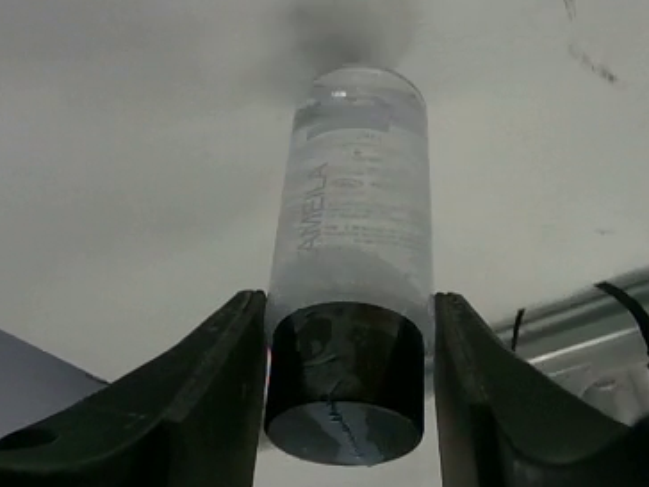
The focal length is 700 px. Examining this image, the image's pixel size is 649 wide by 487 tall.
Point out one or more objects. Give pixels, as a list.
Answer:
- small clear bottle [352,191]

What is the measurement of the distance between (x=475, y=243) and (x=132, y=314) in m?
0.152

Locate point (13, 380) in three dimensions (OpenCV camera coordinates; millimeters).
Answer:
(-150, 66, 348)

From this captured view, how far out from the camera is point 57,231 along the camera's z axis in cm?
26.6

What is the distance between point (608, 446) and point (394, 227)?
0.344ft

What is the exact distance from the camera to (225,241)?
273 mm

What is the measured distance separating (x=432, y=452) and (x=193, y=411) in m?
0.354

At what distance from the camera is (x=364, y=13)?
194 millimetres

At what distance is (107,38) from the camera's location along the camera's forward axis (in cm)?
19.9

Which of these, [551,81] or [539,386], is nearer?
[539,386]

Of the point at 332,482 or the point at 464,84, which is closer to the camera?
the point at 464,84

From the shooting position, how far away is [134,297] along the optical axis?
0.302 meters

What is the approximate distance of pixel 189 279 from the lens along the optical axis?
29.2 cm

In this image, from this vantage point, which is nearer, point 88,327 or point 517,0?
point 517,0

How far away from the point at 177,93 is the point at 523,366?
0.152 meters

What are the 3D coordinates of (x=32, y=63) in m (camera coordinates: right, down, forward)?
(-0.084, -0.052, 0.206)

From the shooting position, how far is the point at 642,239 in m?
0.278

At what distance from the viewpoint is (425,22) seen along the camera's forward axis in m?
0.196
